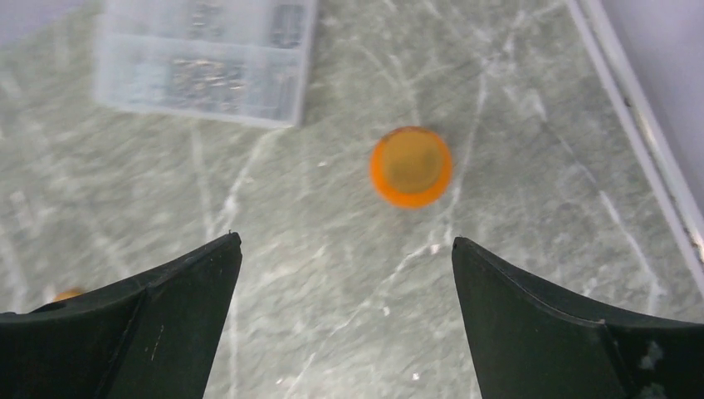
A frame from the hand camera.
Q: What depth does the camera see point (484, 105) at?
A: 0.334 metres
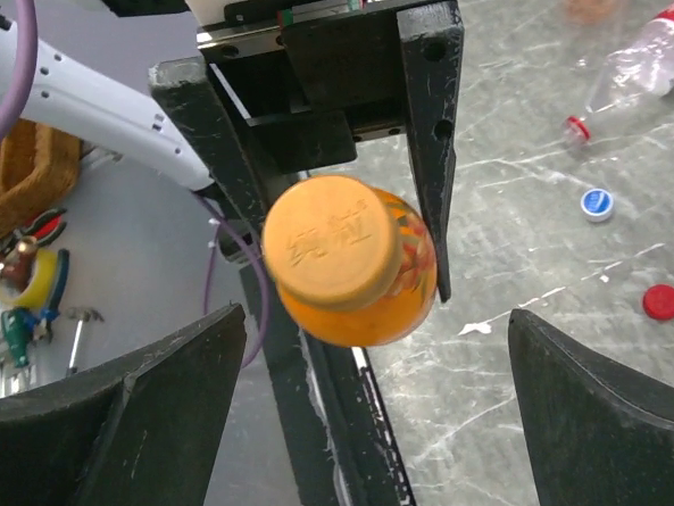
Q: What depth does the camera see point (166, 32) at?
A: 0.731 metres
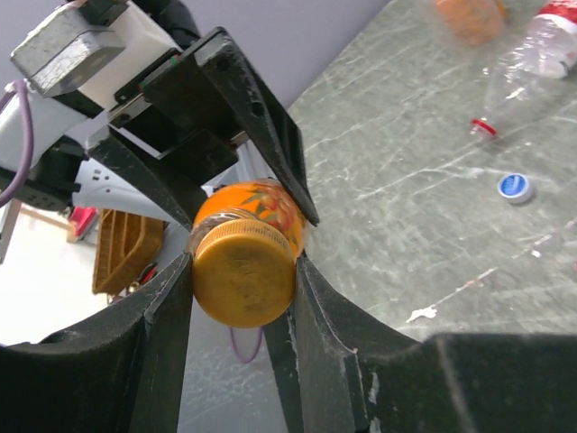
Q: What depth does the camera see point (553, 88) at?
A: 0.454 metres
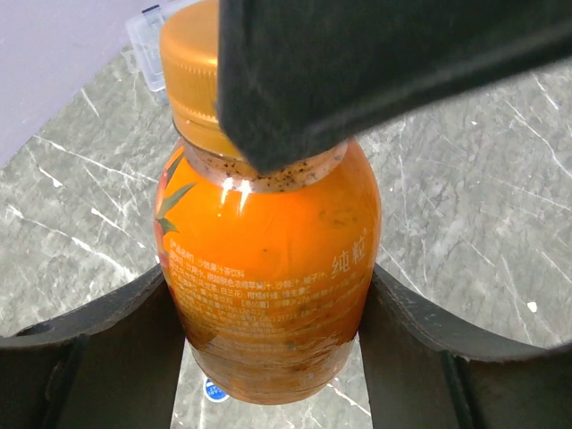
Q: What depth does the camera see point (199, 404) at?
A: 0.372 metres
